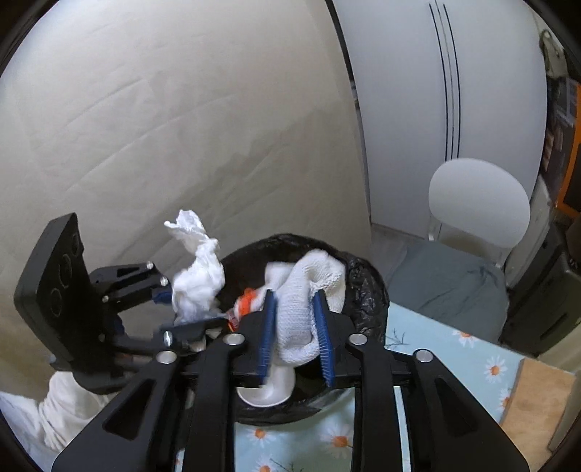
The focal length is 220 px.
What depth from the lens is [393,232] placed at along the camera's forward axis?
56.69 inches

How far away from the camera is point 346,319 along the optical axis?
0.096 metres

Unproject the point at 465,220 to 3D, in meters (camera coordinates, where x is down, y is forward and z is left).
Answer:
(-0.076, 0.614, -0.628)

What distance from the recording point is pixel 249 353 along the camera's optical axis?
0.241 feet

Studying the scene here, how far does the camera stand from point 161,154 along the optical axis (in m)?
0.313

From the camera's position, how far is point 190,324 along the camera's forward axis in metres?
0.144

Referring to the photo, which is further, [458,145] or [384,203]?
[384,203]

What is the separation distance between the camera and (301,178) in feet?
1.869

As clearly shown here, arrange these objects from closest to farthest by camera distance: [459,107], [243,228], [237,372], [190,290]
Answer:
1. [237,372]
2. [190,290]
3. [243,228]
4. [459,107]

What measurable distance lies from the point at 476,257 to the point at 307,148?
0.744 meters

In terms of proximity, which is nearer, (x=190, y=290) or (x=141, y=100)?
(x=190, y=290)

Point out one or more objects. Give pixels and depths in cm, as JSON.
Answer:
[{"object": "black-lined trash bin", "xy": [363, 287], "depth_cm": 21.4}, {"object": "white knitted work glove", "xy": [301, 312], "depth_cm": 10.6}, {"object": "white chair", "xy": [479, 203], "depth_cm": 53.7}]

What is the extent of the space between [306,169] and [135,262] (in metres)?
0.464

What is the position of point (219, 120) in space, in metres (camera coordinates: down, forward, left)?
(-0.232, 0.370, 0.135)

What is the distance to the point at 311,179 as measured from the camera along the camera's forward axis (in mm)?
603

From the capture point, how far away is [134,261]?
0.314m

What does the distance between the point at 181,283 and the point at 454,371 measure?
41.3 centimetres

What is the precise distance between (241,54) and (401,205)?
1200mm
